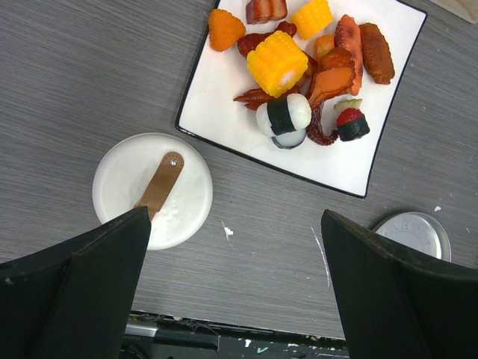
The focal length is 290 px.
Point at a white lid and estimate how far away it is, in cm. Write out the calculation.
Location: (127, 168)
Opposite edges: (102, 160), (206, 217)
Apparent size = √((206 − 102)² + (217 − 160)²) = 119 px
Physical size ≈ 10.4 cm
Distance from the camera = focal length × physical size ÷ apparent size = 290 × 10.4 ÷ 119 = 25.3 cm
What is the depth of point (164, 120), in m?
0.277
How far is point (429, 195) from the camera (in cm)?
37.1
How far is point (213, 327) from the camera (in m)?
0.316
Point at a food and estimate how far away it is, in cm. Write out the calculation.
Location: (376, 50)
Opposite edges: (369, 23), (383, 83)
Apparent size = √((383 − 369)² + (83 − 23)²) = 62 px
Physical size ≈ 6.3 cm
Distance from the camera = focal length × physical size ÷ apparent size = 290 × 6.3 ÷ 62 = 29.5 cm
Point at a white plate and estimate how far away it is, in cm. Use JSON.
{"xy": [210, 116], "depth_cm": 27.1}
